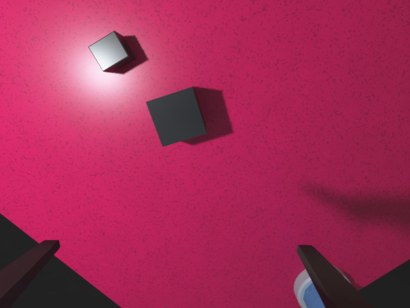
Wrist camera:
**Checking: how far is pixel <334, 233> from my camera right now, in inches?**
14.8 in, roughly.

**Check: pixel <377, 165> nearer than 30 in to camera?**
Yes

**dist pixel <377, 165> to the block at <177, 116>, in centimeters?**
Close to 29.9 cm.

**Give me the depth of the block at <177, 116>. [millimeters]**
About 268 mm.

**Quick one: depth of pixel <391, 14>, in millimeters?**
Roughly 289 mm.

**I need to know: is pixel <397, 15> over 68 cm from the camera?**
No

